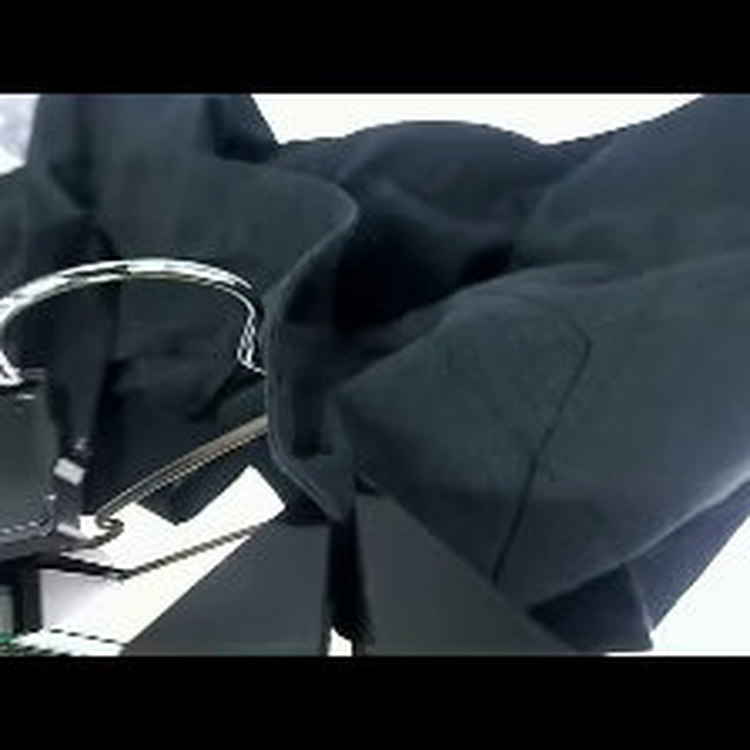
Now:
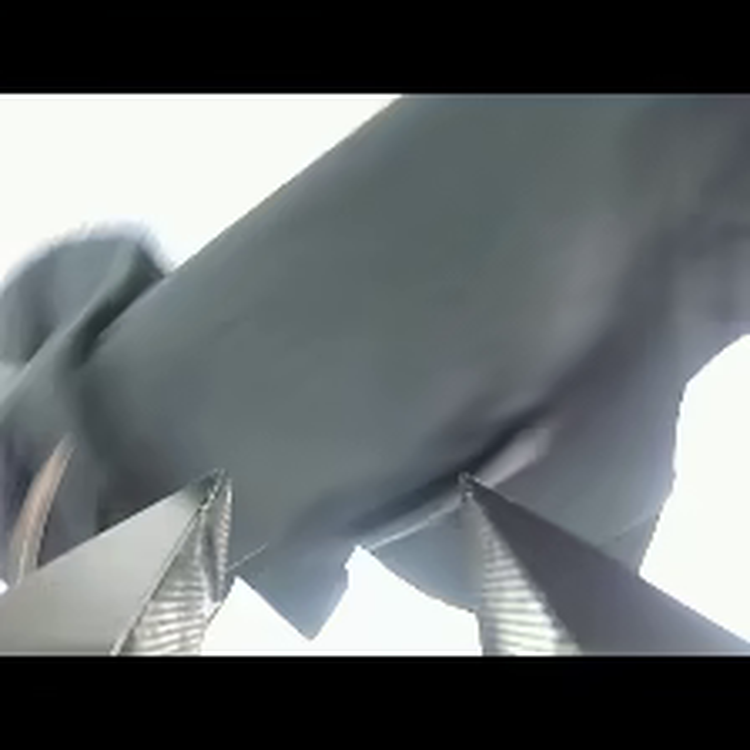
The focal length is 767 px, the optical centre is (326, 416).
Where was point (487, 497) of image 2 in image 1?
on the gripper
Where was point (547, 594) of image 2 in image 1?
on the gripper
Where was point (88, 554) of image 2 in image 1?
on the gripper
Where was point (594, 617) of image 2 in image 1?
on the gripper
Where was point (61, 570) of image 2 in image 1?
on the gripper
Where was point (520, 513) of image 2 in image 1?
on the gripper
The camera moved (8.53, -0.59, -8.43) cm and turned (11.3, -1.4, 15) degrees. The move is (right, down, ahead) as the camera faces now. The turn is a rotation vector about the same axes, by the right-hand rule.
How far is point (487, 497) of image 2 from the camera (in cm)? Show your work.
Match in image 1: it moves with the camera, so can't triangulate
Depth by eye ≈ 15.4 cm
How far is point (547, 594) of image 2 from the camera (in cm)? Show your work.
Match in image 1: it moves with the camera, so can't triangulate
Depth by eye ≈ 11.8 cm
